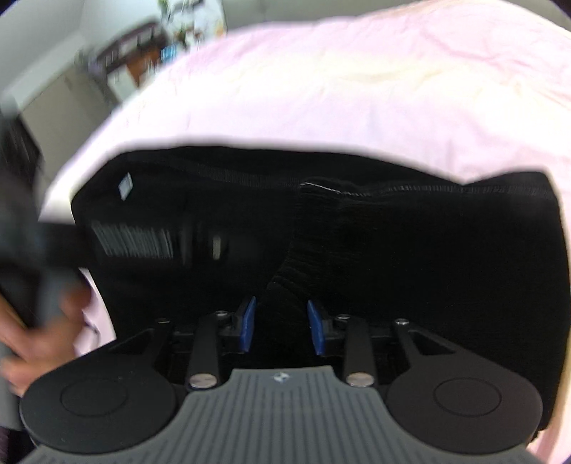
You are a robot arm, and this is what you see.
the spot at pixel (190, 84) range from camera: 605 mm.
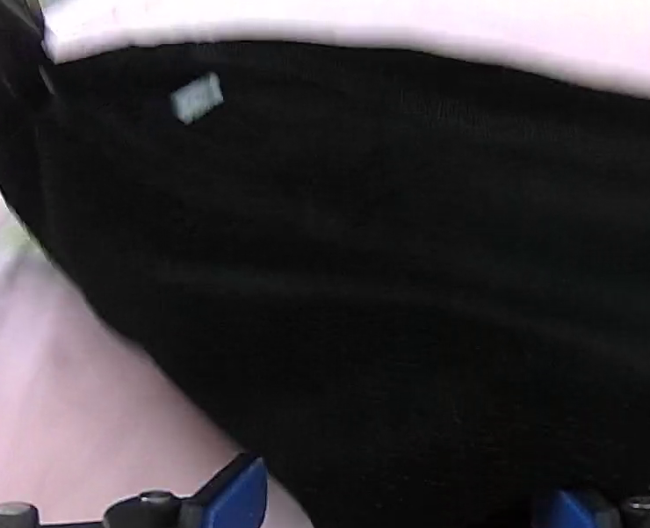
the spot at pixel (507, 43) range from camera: 452 mm.
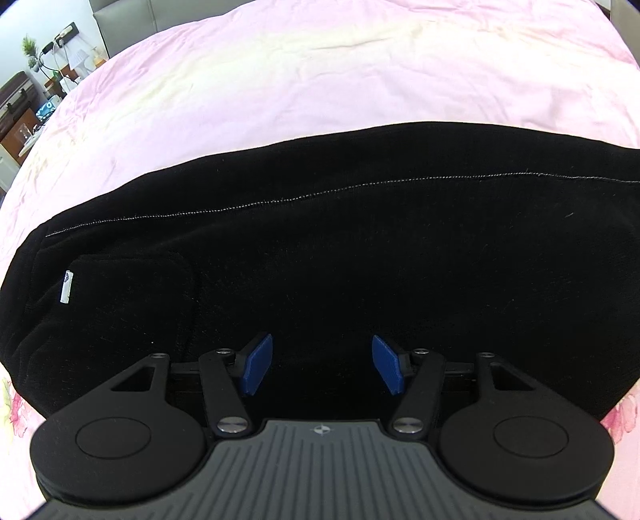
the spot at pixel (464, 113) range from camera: 273 mm.
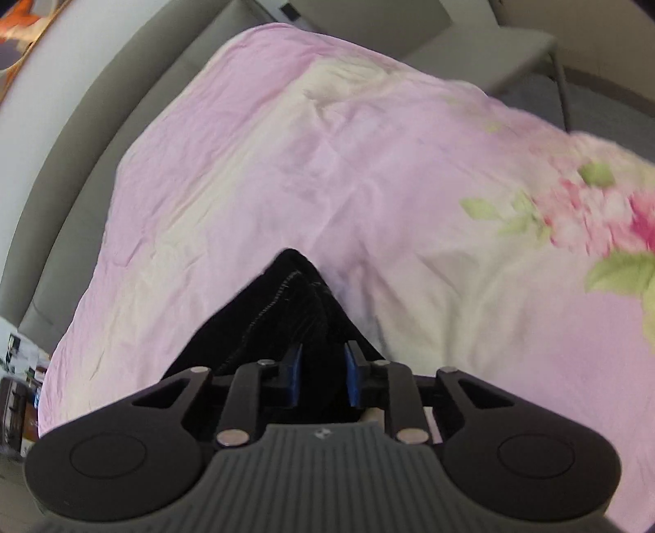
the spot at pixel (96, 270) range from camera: 778 mm.
